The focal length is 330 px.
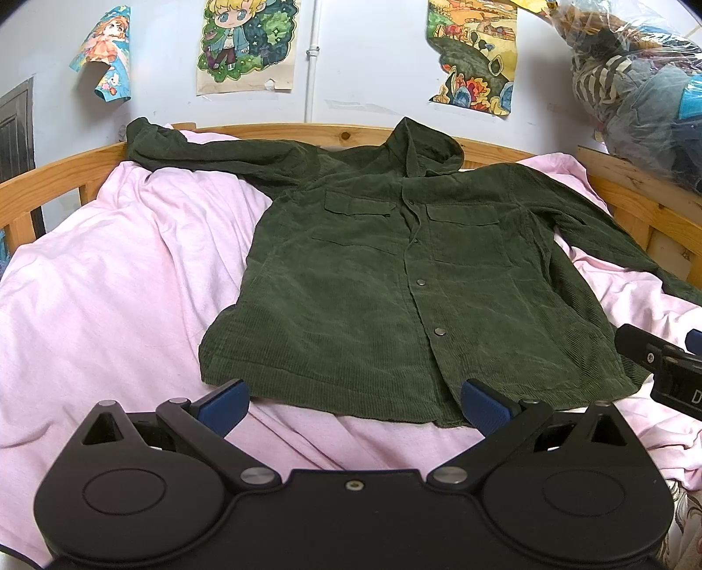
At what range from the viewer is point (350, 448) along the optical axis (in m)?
0.236

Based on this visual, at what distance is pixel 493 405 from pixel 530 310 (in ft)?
1.250

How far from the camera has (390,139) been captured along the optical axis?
2.291 feet

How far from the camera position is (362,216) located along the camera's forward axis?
1.964ft

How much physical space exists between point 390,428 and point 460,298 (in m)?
0.242

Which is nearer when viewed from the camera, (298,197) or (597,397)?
(597,397)

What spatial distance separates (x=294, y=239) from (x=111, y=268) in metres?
0.278

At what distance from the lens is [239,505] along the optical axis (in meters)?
0.049

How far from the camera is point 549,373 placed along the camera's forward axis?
0.304 meters

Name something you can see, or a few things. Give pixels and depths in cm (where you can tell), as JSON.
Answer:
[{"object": "wooden bed rail", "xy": [53, 176]}, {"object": "pink sheet", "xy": [110, 281], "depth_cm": 27.7}, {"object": "dark green corduroy hooded jacket", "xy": [395, 281], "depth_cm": 46.9}]

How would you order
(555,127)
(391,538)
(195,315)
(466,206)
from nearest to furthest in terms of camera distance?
(391,538), (195,315), (466,206), (555,127)

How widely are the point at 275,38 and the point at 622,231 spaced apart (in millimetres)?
931

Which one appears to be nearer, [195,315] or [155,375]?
[155,375]

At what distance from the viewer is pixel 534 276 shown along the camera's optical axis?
0.490 meters

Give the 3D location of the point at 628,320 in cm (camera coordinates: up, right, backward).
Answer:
(-2.9, 41.7, -37.0)

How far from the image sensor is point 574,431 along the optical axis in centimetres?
6.8

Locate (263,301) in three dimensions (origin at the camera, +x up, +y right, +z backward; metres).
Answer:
(0.001, -0.093, -0.322)

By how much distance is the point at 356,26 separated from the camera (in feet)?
2.011
